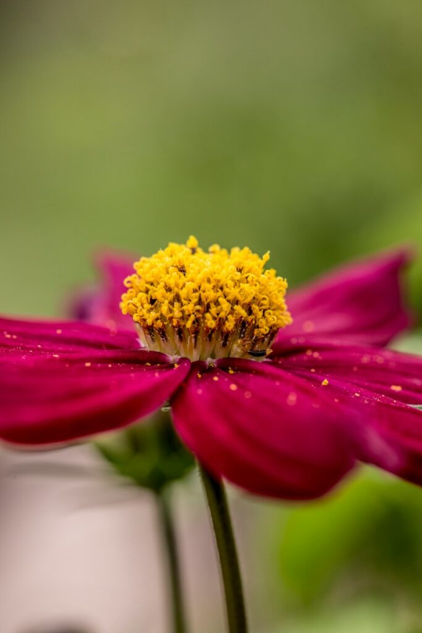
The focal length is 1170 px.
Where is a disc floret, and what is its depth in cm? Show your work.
Pixel: (206, 301)
Edges: (123, 294), (287, 311)
Size in the image = sqrt((287 - 123)^2 + (311 - 294)^2) = 165 px
Actual size ≈ 1.6 cm
Distance from the camera = focal length * actual size / size in the image = 1170 * 1.6 / 165 = 11.3 cm
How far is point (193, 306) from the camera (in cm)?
11.2
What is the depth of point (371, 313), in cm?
13.4
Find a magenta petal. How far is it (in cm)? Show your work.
Pixel: (263, 429)
Edges: (180, 390), (349, 469)
Size in the image = sqrt((349 - 180)^2 + (469 - 390)^2) = 187 px
Actual size ≈ 1.5 cm
Distance from the camera = focal length * actual size / size in the image = 1170 * 1.5 / 187 = 9.4 cm
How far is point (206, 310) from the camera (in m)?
0.11
